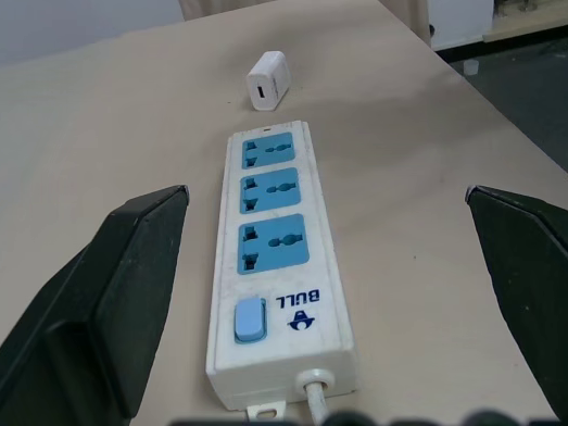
1. Switching sharp focus from the white charger to the blue rocker switch, should the focus distance move farther or nearer?
nearer
2. In the OpenGL convention, where the camera looks down the negative z axis, which object has the more negative z value, the white charger or the blue rocker switch?
the white charger
3. When grasped by the same hand, would the blue rocker switch stick out further from the fingers than the white charger?
no
4. If the ratio of the length of the blue rocker switch to the length of the white charger were reported as less than 1, would that be an error?
no
